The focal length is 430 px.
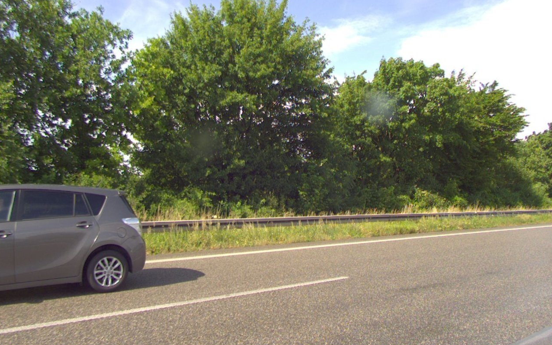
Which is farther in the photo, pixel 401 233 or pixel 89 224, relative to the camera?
pixel 401 233

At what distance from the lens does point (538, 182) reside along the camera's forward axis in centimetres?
3828

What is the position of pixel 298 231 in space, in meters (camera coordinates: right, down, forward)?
(0.74, 1.95, 14.74)

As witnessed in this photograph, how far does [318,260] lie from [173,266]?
330cm

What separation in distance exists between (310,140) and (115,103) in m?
9.62

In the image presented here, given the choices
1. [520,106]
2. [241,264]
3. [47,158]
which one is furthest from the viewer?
[520,106]

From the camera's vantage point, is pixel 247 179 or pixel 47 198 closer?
pixel 47 198

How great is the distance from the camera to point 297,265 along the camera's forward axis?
8.99 m

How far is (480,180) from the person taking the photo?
102 ft

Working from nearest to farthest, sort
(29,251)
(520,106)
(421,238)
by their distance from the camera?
1. (29,251)
2. (421,238)
3. (520,106)

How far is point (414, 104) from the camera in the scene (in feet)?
89.3

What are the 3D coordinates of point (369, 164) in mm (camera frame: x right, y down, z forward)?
(5062, -415, 23826)

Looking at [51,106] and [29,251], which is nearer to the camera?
[29,251]

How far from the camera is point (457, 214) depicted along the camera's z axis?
2204 centimetres

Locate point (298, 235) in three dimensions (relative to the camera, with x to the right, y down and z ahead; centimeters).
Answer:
(73, 201, 1428)

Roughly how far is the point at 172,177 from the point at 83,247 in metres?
14.1

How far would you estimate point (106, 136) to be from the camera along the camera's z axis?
1518 centimetres

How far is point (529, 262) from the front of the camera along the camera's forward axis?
32.6 feet

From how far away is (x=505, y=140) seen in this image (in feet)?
99.9

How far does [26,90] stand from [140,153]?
4.66m

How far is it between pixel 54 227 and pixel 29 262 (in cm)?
55

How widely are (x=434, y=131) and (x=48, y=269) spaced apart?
27.6 m

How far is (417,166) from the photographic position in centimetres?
2629
